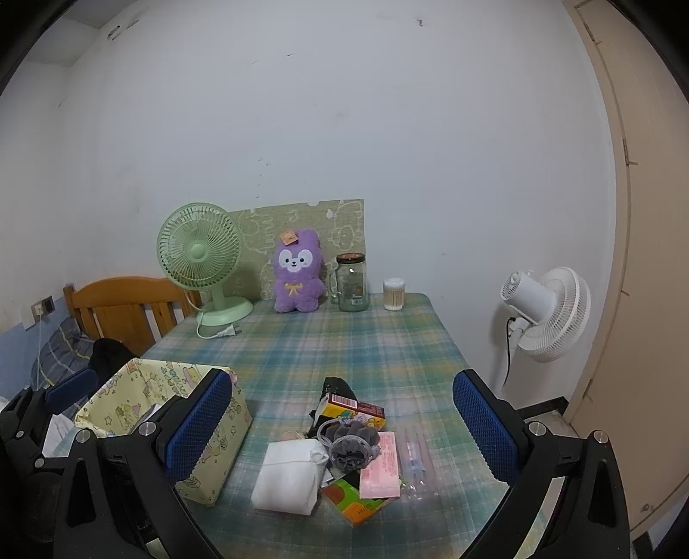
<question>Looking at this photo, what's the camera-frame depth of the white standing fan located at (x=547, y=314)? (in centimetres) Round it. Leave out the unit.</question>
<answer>57</answer>
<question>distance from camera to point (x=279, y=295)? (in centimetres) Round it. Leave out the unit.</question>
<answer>70</answer>
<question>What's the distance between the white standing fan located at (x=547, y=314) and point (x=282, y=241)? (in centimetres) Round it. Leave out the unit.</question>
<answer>77</answer>
